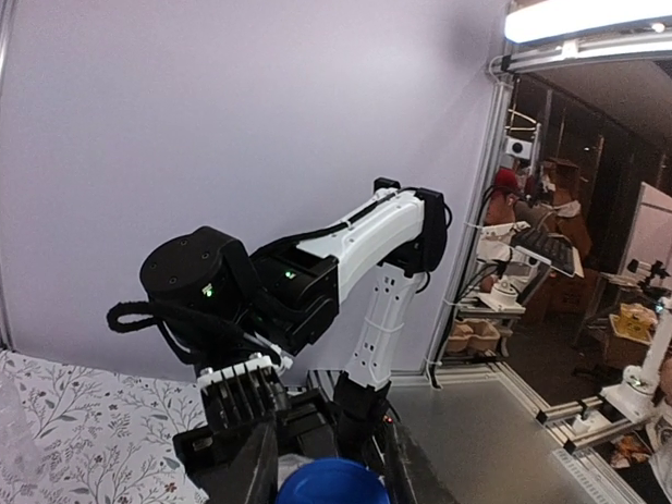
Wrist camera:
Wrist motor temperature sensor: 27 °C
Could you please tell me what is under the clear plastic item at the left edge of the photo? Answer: The clear plastic item is on a white surface with a floral and leafy pattern.
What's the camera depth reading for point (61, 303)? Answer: 631 millimetres
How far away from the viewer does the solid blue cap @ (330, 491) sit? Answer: 80 millimetres
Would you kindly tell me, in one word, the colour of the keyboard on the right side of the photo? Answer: Black
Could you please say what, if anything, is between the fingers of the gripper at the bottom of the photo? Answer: A rounded blue cap
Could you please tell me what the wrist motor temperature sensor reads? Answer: The wrist motor temperature sensor reads 27 °C.
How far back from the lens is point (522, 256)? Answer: 831 millimetres
